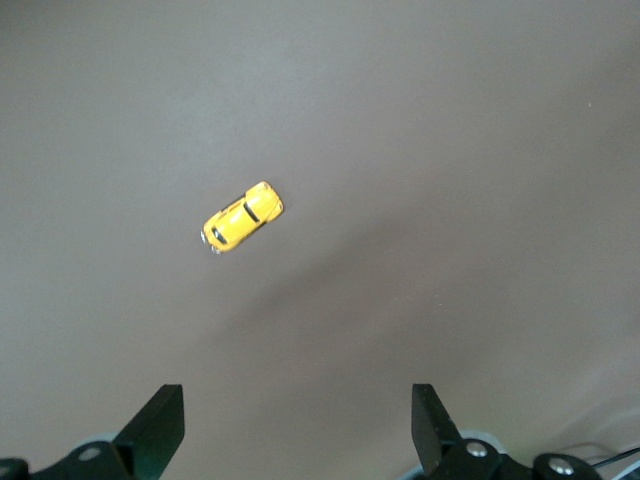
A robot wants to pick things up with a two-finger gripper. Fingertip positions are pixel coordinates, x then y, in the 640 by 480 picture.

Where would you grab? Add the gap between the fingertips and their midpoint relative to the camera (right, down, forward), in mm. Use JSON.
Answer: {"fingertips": [[225, 197], [257, 238]], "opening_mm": 66, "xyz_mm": [-105, -34, 500]}

